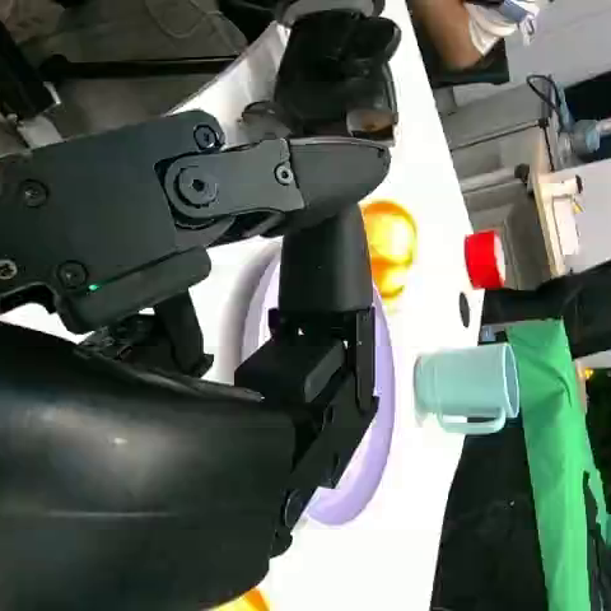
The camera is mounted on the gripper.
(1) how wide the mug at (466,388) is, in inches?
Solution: 4.2
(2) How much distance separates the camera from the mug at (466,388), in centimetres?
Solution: 50.8
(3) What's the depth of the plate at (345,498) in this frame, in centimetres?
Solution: 34.1
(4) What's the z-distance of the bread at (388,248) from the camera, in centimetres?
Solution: 43.3
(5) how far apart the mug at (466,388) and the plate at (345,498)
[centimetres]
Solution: 22.2
